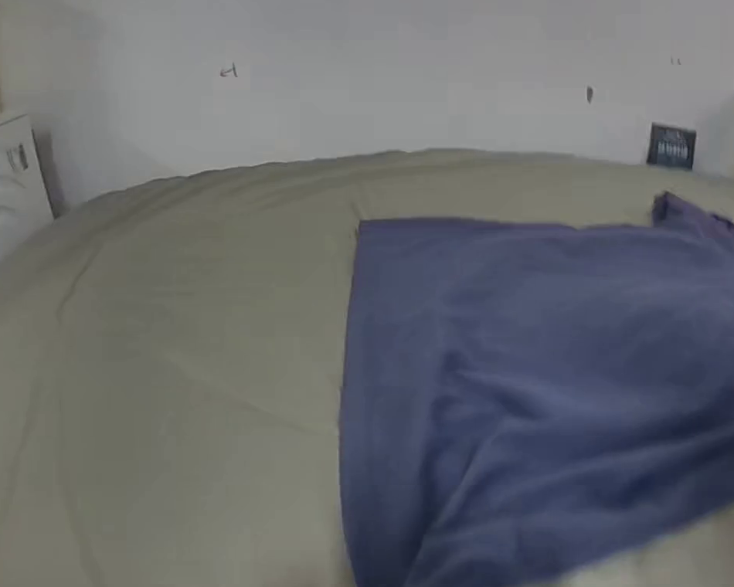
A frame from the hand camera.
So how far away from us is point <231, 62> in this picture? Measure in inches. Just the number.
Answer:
43.1
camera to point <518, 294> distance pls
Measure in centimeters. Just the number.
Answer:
40.6
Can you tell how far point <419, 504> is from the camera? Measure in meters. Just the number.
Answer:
0.222
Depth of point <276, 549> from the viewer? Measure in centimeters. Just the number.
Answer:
21.4
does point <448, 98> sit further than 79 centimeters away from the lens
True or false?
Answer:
true
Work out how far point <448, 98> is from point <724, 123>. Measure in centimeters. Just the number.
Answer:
91.1
